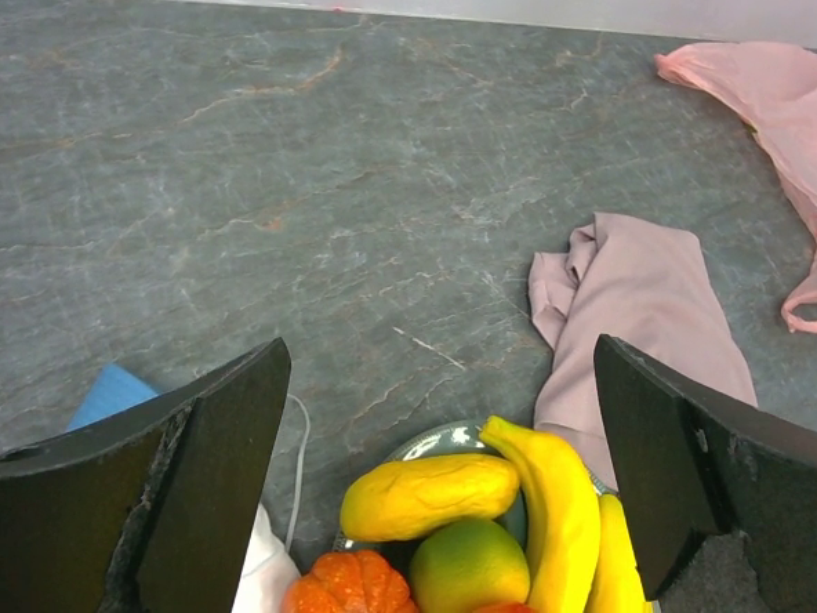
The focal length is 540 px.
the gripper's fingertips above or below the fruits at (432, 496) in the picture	Above.
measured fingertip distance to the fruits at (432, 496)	22 centimetres.
